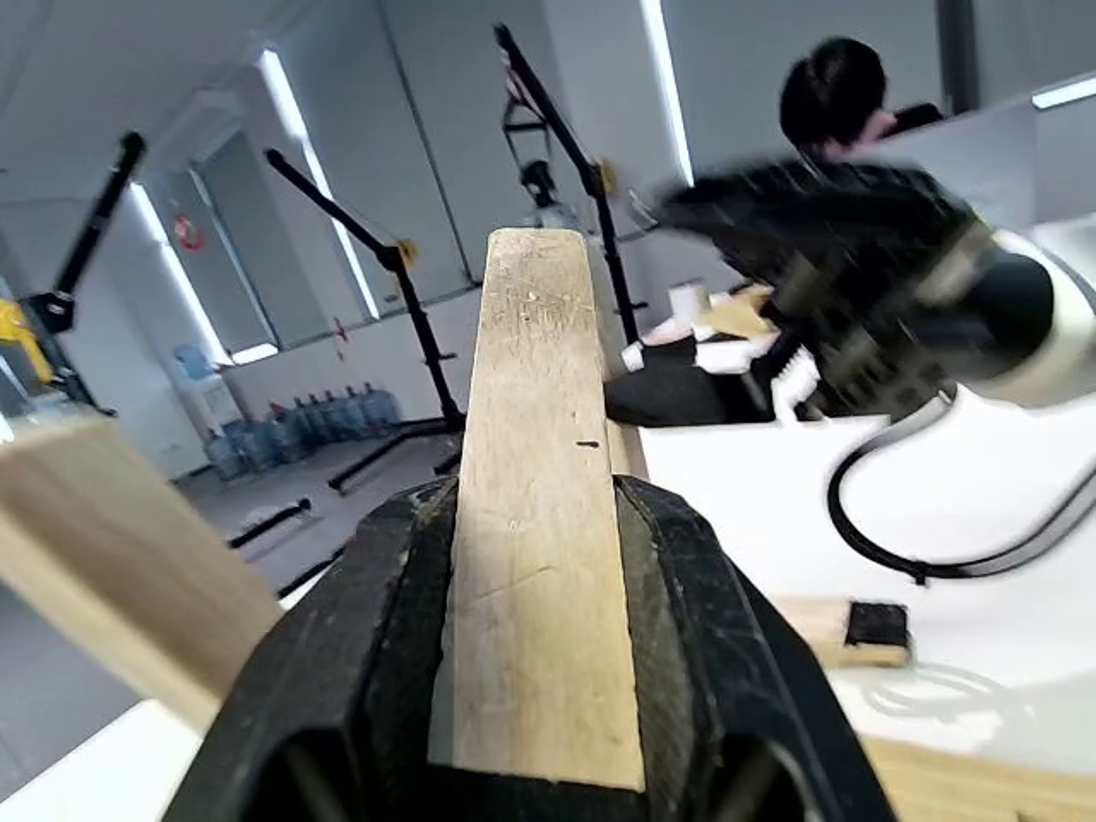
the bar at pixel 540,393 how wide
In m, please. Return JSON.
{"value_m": 0.028}

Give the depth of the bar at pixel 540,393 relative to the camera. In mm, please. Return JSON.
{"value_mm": 111}

